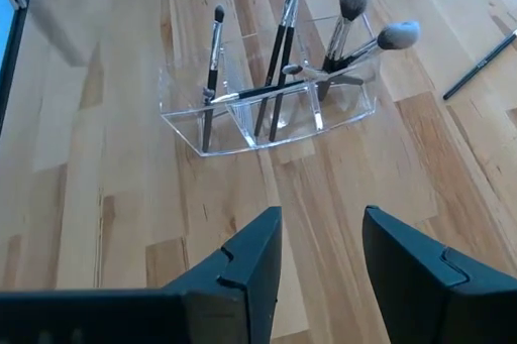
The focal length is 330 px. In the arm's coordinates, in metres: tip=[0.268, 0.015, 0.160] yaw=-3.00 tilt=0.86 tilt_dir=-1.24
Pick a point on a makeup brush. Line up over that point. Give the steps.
Makeup brush: at (219, 12)
Where the gripper would land: (356, 285)
Error right in the image ≈ -0.088 m
Error up in the image ≈ 0.198 m
Image right, in the arm's axes = (cos(yaw), sin(yaw)) = (cos(-3.00), sin(-3.00)) = (-0.990, -0.141)
Image up, in the arm's axes = (-sin(yaw), cos(yaw)) = (0.141, -0.990)
Move = error right · image right + error up · image up = -0.088 · (-0.990, -0.141) + 0.198 · (0.141, -0.990) = (0.115, -0.184) m
Goal = tip + move = (0.268, 0.015) + (0.115, -0.184) = (0.383, -0.169) m
Length of the move = √(0.115² + (-0.184)²) = 0.217 m
Lined up before the move (within 0.02 m)? 0.217 ≥ 0.02, so no
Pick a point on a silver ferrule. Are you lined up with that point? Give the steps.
Silver ferrule: at (216, 36)
Where the gripper would land: (356, 285)
Error right in the image ≈ -0.095 m
Error up in the image ≈ 0.188 m
Image right, in the arm's axes = (cos(yaw), sin(yaw)) = (cos(-3.00), sin(-3.00)) = (-0.990, -0.141)
Image up, in the arm's axes = (-sin(yaw), cos(yaw)) = (0.141, -0.990)
Move = error right · image right + error up · image up = -0.095 · (-0.990, -0.141) + 0.188 · (0.141, -0.990) = (0.121, -0.173) m
Goal = tip + move = (0.268, 0.015) + (0.121, -0.173) = (0.389, -0.158) m
Length of the move = √(0.121² + (-0.173)²) = 0.211 m
Lined up (within 0.02 m)? 0.211 ≥ 0.02, so no
